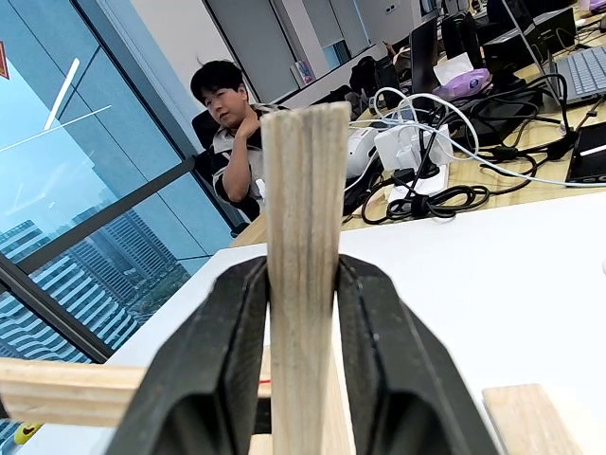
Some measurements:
[request] Need depth of the surface at (459, 43) from the camera. I need it in centimeters.
[reply] 89.3
[request] Quick one: the surface at (55, 383) or the surface at (483, 350), which is farther out from the camera?
[reply] surface at (483, 350)
[request] What distance is the surface at (160, 68) from the camera at, in centimeters?
[reply] 155.7
[request] Next: depth of the surface at (564, 141) minus depth of the surface at (241, 333). I need it in centimeters.
[reply] 35.4
[request] Need depth of the surface at (148, 63) from the camera. I need it in centimeters.
[reply] 156.7
